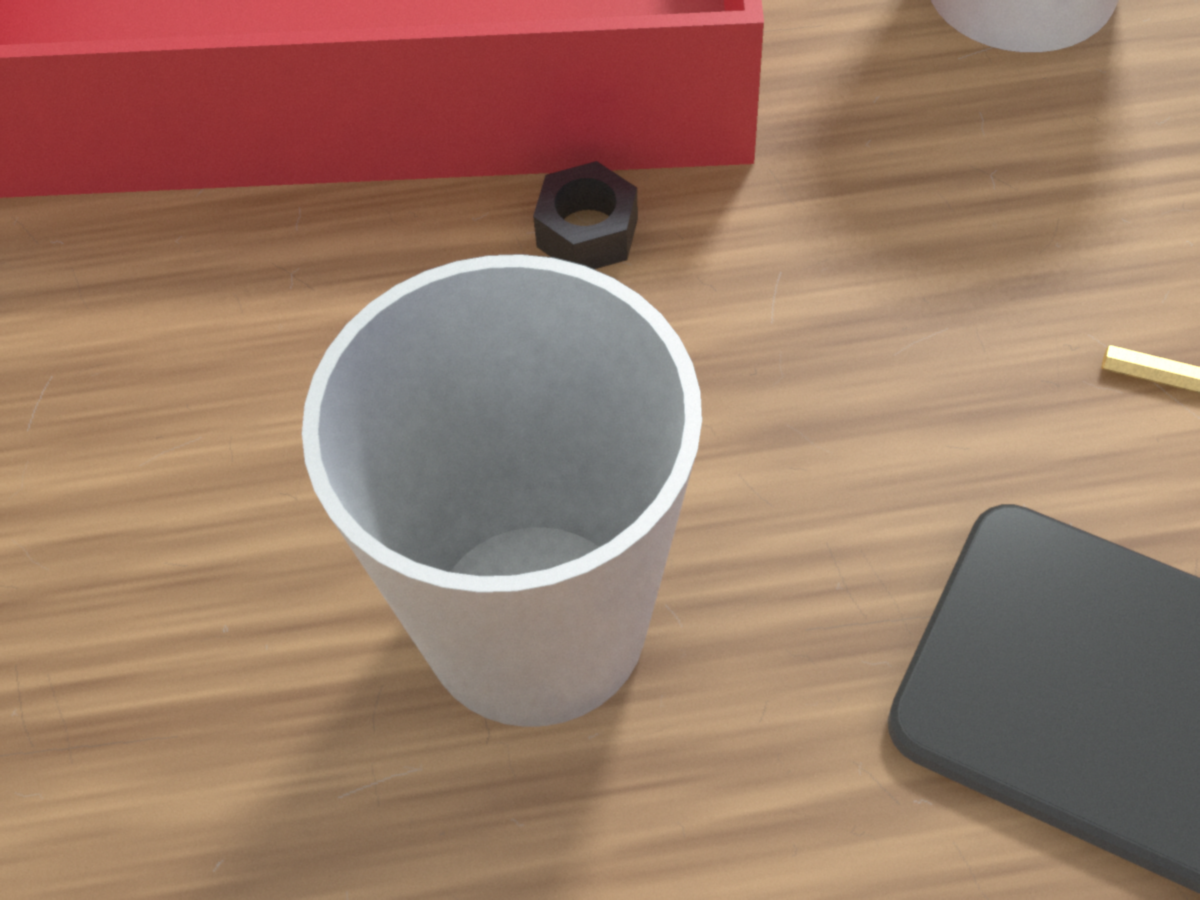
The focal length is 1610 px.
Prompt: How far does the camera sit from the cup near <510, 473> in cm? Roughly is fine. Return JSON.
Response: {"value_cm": 38}

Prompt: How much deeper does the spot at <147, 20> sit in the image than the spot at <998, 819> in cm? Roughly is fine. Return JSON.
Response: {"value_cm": 14}

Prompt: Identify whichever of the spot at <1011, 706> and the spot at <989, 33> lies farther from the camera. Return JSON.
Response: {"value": "spot at <989, 33>"}

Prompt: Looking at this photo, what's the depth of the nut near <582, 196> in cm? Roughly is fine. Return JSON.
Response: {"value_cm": 45}

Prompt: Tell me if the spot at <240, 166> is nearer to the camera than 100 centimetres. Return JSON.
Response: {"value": true}

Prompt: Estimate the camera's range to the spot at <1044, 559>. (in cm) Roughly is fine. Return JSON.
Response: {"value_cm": 38}

